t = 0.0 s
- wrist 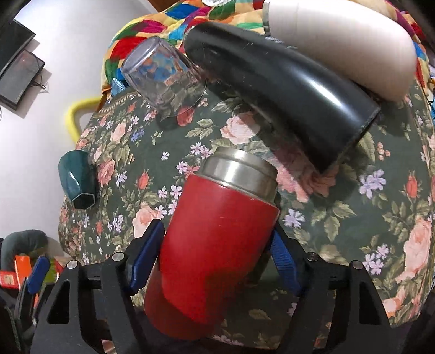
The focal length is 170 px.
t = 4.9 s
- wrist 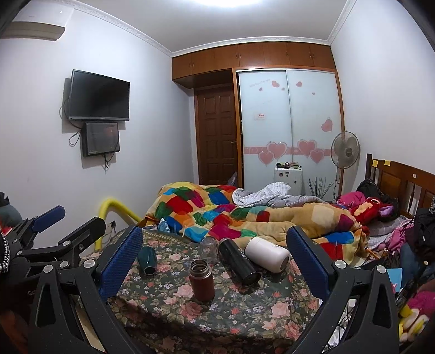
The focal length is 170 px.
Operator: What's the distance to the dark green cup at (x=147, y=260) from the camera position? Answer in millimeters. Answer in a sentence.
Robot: Its depth is about 487mm.
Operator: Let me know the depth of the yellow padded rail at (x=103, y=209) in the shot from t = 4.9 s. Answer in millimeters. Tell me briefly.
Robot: Maybe 1297mm.
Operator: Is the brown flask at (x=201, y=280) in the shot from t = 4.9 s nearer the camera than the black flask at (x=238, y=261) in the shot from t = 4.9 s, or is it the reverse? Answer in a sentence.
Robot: The brown flask sits closer.
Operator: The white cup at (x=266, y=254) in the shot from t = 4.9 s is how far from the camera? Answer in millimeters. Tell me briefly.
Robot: 470mm.
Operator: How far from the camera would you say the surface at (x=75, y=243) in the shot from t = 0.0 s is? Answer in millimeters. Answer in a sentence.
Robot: I'd estimate 335mm.
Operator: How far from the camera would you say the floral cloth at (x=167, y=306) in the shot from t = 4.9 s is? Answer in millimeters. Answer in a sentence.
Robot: That's 359mm.
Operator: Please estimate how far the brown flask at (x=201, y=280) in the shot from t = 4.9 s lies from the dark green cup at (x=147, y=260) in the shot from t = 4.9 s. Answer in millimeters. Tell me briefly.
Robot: ~238mm
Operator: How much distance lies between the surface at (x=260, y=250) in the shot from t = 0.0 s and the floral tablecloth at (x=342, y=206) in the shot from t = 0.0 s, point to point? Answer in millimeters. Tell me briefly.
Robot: 71mm or so.
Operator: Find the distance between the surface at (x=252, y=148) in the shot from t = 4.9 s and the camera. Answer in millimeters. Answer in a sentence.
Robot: I'd estimate 2377mm.
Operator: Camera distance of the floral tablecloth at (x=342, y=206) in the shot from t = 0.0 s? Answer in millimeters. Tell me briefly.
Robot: About 101mm from the camera.
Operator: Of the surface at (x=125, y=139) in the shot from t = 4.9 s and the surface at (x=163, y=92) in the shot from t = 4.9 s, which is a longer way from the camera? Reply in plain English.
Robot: The surface at (x=163, y=92) in the shot from t = 4.9 s, I'd say.
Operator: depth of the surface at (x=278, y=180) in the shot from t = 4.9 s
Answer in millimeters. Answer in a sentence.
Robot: I'd say 2014mm.
